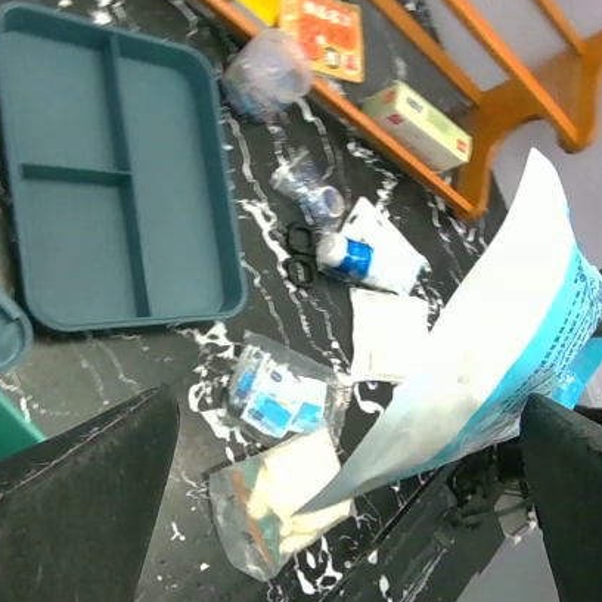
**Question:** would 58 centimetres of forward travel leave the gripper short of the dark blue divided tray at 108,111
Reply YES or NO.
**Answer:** NO.

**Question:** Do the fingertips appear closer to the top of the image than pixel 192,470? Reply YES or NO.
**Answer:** YES.

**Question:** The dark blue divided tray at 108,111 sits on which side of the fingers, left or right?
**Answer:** left

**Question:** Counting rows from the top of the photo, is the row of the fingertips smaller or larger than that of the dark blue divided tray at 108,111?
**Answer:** Larger.

